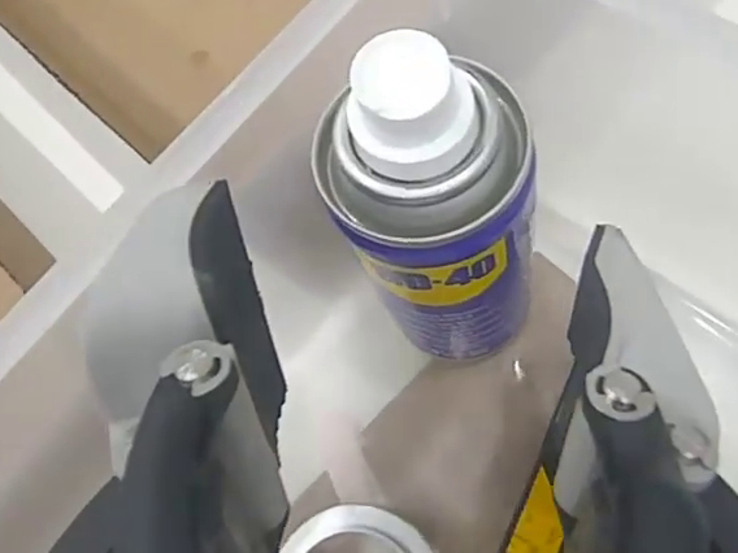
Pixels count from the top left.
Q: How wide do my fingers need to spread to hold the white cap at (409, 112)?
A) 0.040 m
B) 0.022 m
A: B
